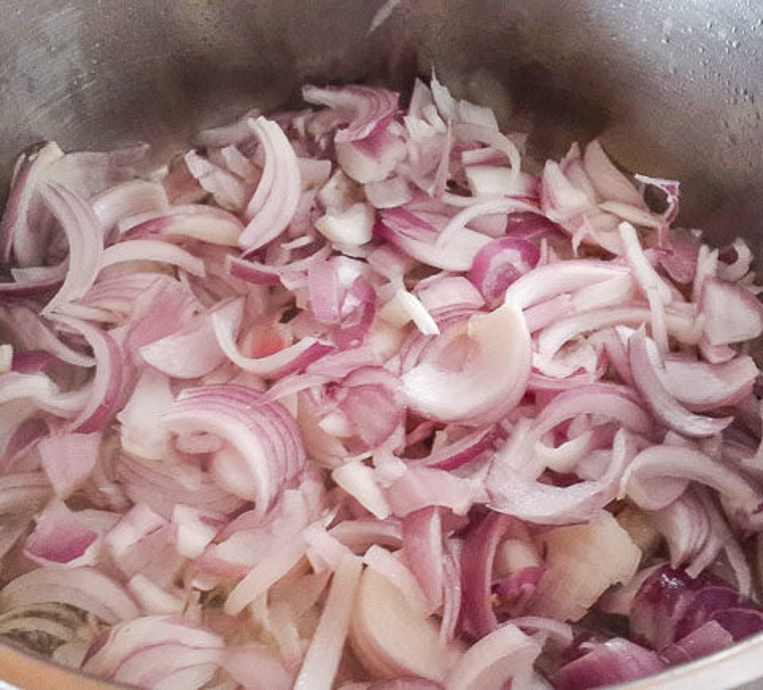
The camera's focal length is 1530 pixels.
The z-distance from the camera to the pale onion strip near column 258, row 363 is 45 centimeters.
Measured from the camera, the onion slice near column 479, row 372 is 45 centimeters away.
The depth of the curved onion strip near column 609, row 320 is 47 centimeters.
